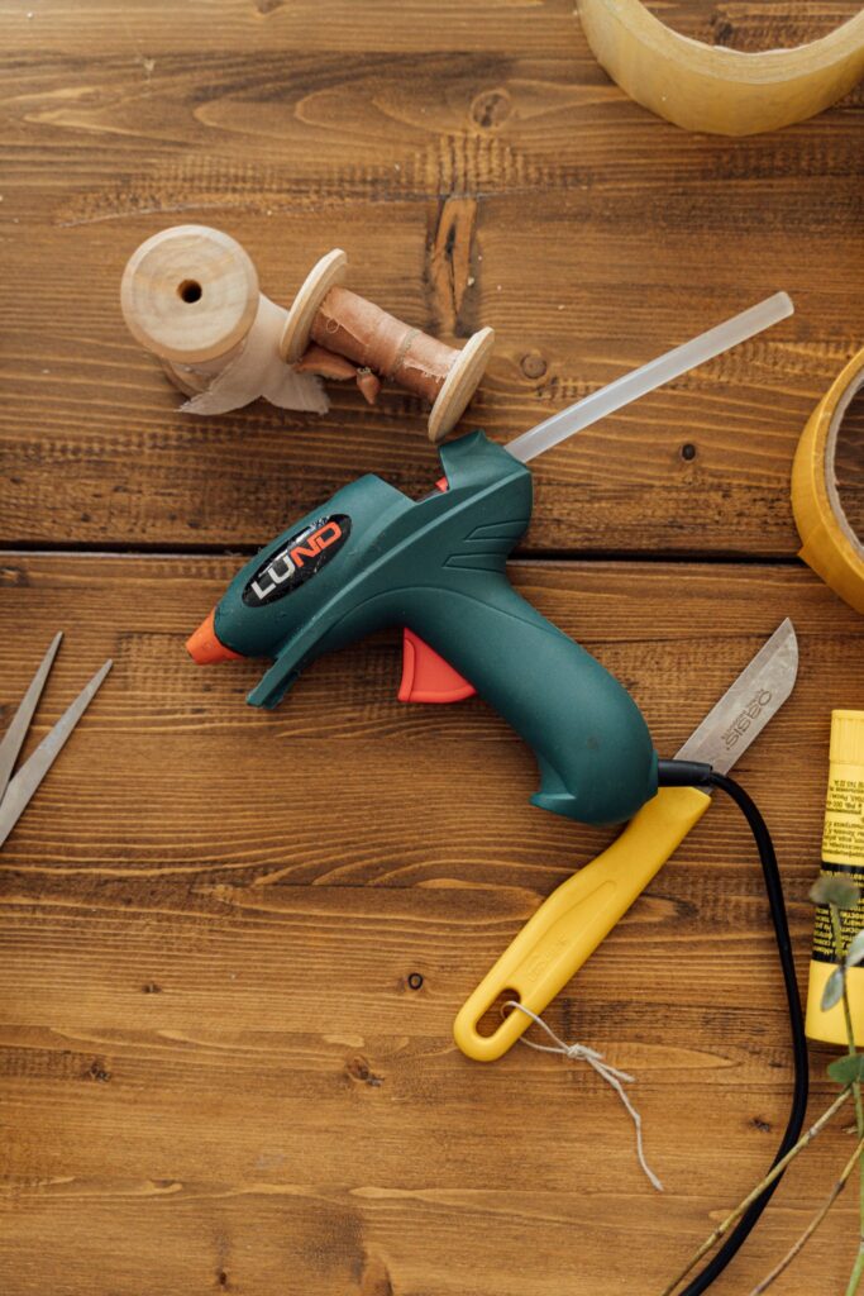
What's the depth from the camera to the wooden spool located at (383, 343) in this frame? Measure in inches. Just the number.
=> 26.1
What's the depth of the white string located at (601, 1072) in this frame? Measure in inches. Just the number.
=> 27.1
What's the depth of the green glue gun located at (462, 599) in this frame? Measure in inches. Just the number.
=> 26.1
